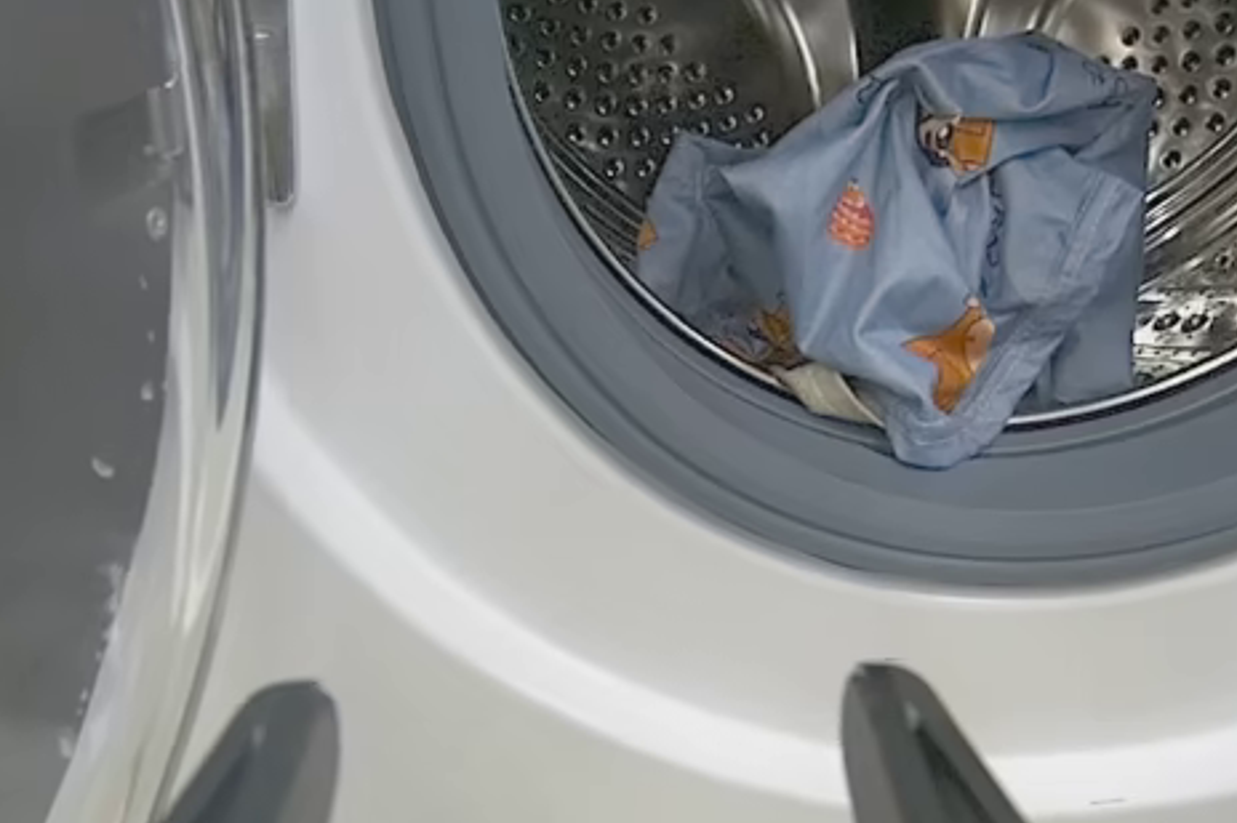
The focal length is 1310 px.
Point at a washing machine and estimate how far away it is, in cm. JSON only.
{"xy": [65, 182], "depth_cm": 23.9}
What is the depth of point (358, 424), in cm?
35.5
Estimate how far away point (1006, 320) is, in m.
0.42
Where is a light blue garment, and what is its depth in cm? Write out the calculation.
Location: (942, 201)
Edges: (876, 414), (908, 48)
Apparent size = sqrt((908 - 876)**2 + (414 - 48)**2) = 367 px
Actual size ~ 11.1 cm
Distance = focal length * actual size / apparent size = 1310 * 11.1 / 367 = 39.6 cm
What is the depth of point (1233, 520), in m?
0.36
